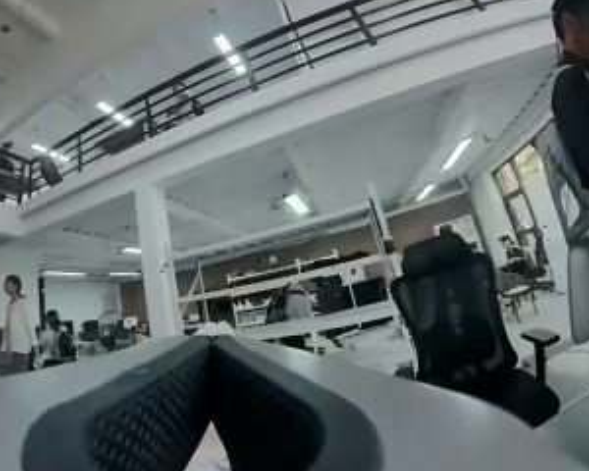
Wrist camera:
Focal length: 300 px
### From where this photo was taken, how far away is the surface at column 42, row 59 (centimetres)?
375.3 centimetres from the camera.

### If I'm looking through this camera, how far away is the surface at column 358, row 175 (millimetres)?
The camera is 4729 millimetres from the surface at column 358, row 175.

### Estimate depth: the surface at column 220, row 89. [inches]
121.6 inches.

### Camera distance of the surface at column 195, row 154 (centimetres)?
Estimated at 266.6 centimetres.

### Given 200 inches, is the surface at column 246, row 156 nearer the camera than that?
yep

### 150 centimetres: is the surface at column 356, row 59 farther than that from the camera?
yep

